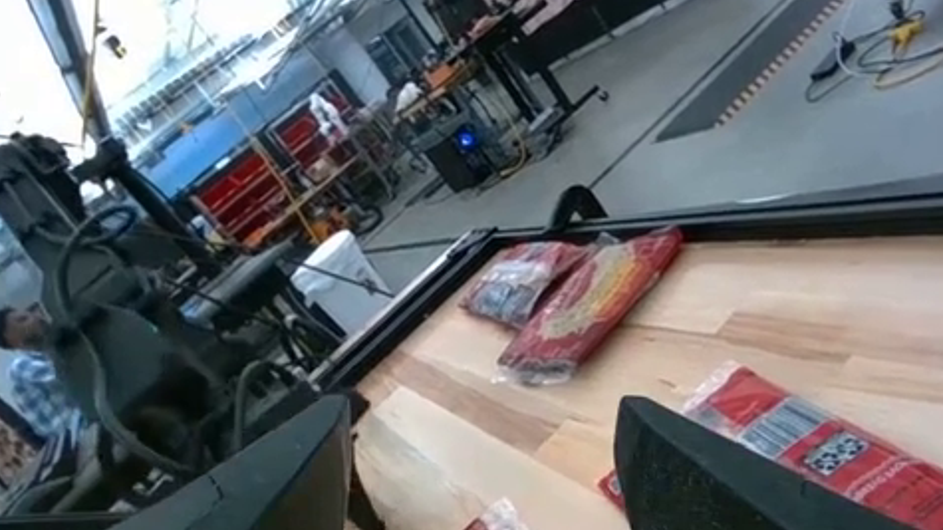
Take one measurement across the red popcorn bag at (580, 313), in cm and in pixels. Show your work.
Physical size ≈ 17.9 cm
Edges: (520, 382), (653, 232)
Size in pixels = √((653 - 520)² + (382 - 232)²) = 200 px
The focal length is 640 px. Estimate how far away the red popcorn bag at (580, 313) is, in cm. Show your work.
Distance = focal length × physical size / size in pixels = 640 × 17.9 / 200 = 57.3 cm
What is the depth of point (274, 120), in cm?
512.7
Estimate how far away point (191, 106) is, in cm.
491.2
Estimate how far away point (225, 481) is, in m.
0.073
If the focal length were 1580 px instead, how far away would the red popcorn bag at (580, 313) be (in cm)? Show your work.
Distance = focal length × physical size / size in pixels = 1580 × 17.9 / 200 = 141.4 cm
